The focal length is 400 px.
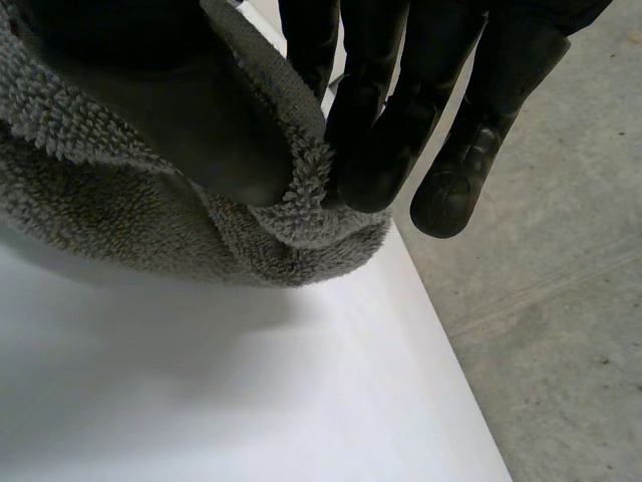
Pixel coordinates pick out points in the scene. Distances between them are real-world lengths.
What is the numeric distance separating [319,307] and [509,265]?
0.35 meters

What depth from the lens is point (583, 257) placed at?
19.06 inches

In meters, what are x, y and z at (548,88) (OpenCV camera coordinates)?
(0.339, -0.218, 0.575)

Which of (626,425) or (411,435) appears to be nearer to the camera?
(411,435)

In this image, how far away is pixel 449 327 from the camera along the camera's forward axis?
552mm

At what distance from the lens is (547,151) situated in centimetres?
54.9

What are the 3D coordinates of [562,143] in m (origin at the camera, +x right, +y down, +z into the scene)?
(0.337, -0.130, 0.540)

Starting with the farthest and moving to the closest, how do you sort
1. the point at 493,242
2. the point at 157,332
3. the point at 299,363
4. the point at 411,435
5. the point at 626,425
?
the point at 493,242 → the point at 626,425 → the point at 411,435 → the point at 299,363 → the point at 157,332

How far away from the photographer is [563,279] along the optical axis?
49.0 cm

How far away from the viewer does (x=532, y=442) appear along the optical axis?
457 millimetres

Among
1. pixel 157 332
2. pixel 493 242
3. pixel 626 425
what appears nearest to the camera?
pixel 157 332

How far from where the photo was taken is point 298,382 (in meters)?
0.23

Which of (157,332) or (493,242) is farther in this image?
(493,242)

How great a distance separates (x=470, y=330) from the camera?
0.54 m

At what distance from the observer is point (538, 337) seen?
1.594 ft

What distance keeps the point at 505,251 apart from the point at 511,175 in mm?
115

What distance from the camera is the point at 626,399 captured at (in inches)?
16.58

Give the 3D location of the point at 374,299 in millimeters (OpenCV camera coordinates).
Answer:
(58, 63, 404)

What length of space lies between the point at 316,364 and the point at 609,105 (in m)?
0.54

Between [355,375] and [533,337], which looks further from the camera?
[533,337]

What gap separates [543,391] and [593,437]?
62mm

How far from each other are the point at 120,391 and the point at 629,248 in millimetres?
544

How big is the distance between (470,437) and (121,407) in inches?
15.65
